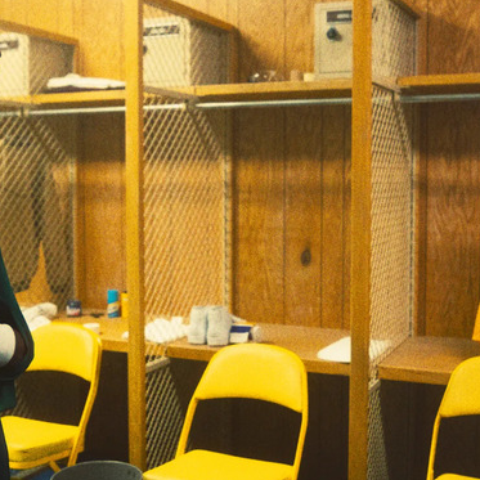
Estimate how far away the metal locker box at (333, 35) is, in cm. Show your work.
Opposite edges: (334, 1), (334, 77)
Real span ≈ 28.5 cm
Span in pixels = 77 - 1 = 76 px
Focal length ≈ 770 px
Depth = focal length × real span / span in pixels = 770 × 28.5 / 76 = 288.8 cm
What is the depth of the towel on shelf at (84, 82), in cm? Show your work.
Opposite edges: (45, 85), (124, 82)
Real span ≈ 35.0 cm
Span in pixels = √((124 - 45)² + (85 - 82)²) = 79 px
Depth = focal length × real span / span in pixels = 770 × 35.0 / 79 = 341.1 cm
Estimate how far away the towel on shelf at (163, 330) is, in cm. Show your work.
Opposite edges: (144, 332), (188, 328)
Real span ≈ 17.8 cm
Span in pixels = √((188 - 144)² + (332 - 328)²) = 44 px
Depth = focal length × real span / span in pixels = 770 × 17.8 / 44 = 311.5 cm
